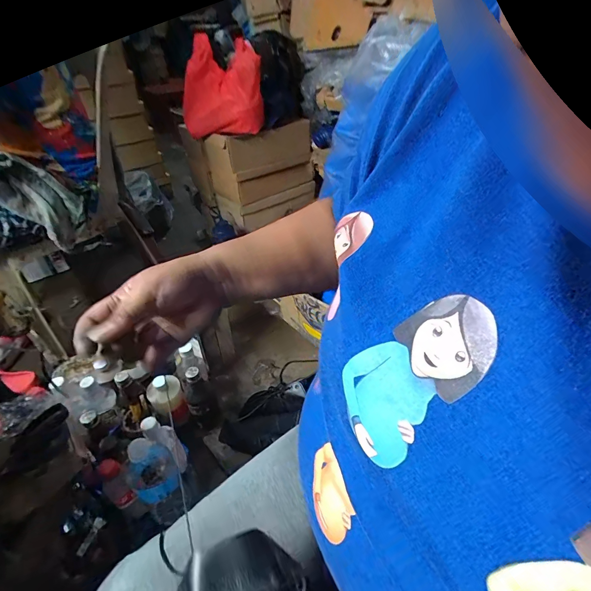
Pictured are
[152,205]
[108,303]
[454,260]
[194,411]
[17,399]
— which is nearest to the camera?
[454,260]

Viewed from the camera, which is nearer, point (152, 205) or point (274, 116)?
point (274, 116)

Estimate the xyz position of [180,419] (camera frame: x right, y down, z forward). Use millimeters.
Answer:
(-273, 295, 782)

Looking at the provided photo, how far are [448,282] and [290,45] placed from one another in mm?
1198

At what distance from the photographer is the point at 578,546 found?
103 millimetres

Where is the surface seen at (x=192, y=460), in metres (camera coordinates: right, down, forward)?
(-0.232, 0.371, 0.741)

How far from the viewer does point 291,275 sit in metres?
0.354

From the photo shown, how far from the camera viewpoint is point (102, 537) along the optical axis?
60.9 centimetres

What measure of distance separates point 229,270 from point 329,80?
833mm

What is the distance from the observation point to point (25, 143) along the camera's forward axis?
2.163 ft

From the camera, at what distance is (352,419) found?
0.567 feet

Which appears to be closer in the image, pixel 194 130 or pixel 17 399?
pixel 17 399

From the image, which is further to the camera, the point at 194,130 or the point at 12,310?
the point at 194,130

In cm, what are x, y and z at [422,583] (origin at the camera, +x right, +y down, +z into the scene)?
(5.7, 13.0, 14.8)

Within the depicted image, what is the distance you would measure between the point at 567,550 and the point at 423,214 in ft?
0.479

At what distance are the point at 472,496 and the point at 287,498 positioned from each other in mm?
210

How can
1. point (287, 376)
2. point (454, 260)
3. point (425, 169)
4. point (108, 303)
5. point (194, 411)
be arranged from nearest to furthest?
1. point (454, 260)
2. point (425, 169)
3. point (108, 303)
4. point (194, 411)
5. point (287, 376)

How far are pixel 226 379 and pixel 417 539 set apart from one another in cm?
84.0

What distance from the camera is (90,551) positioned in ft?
1.944

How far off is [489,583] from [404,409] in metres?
0.065

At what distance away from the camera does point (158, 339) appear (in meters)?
0.310

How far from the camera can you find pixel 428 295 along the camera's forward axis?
16.4cm

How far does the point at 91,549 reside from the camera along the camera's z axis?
59.5cm
